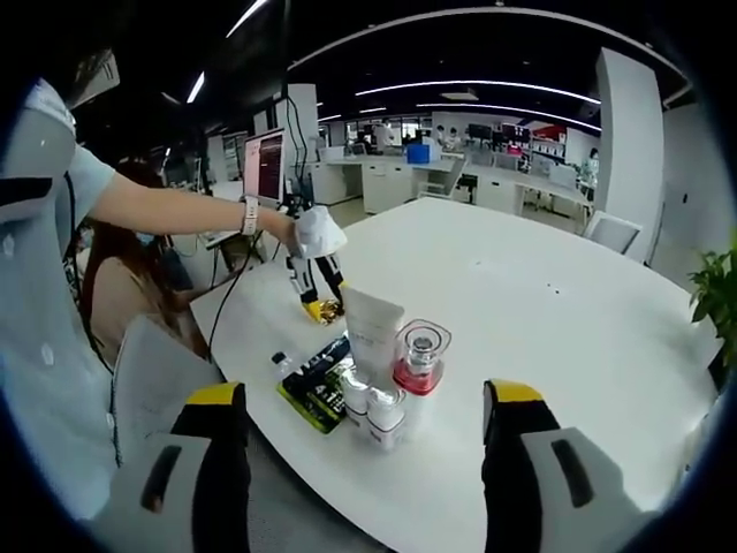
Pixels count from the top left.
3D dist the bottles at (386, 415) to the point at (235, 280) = 21.7 in
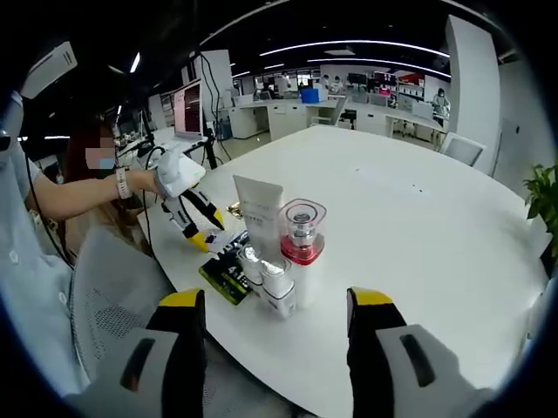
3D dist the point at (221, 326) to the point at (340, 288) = 7.5 in
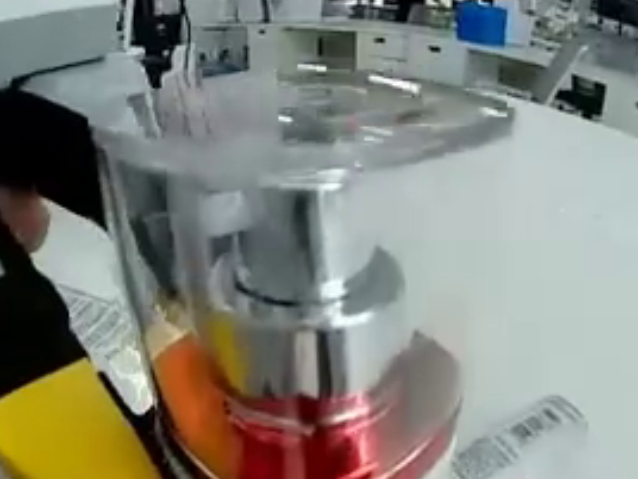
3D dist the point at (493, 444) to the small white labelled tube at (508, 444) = 0.2 in
